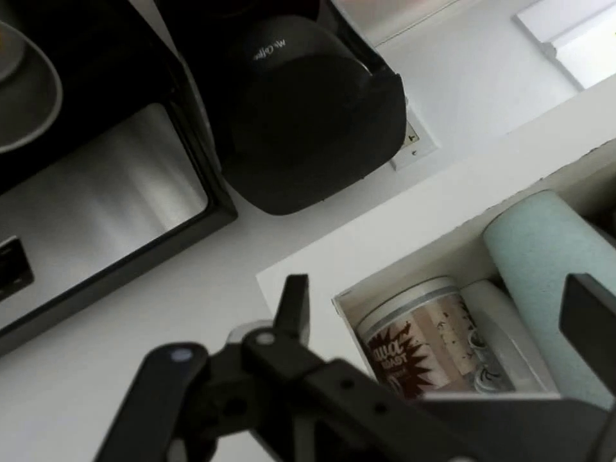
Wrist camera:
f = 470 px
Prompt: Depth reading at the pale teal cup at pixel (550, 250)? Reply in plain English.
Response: Close to 10.4 inches.

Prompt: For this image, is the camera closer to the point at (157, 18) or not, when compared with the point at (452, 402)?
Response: no

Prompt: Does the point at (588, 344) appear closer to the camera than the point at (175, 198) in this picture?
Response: yes

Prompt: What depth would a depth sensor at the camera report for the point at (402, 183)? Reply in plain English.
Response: About 25.3 inches from the camera.

